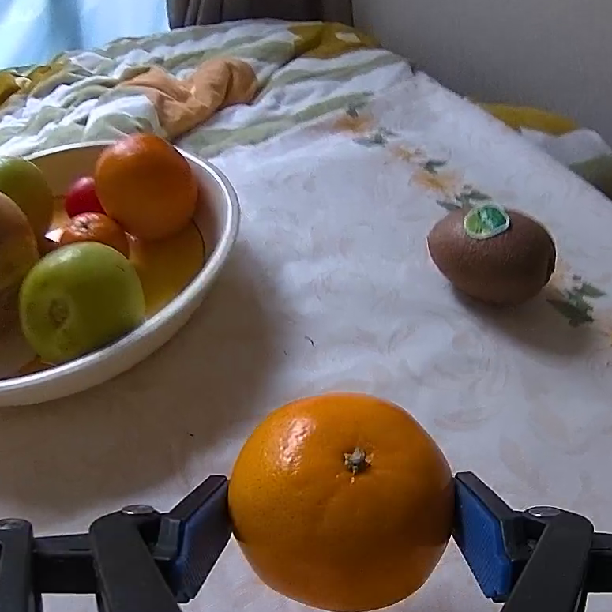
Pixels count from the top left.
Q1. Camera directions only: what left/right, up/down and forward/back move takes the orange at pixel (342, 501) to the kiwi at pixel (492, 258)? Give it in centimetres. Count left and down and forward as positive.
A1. -6.6, -7.3, 12.7

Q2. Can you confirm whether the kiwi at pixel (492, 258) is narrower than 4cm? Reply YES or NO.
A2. NO

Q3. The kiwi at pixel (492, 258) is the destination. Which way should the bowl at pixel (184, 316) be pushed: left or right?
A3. right

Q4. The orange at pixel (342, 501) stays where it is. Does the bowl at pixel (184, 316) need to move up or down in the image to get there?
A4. down

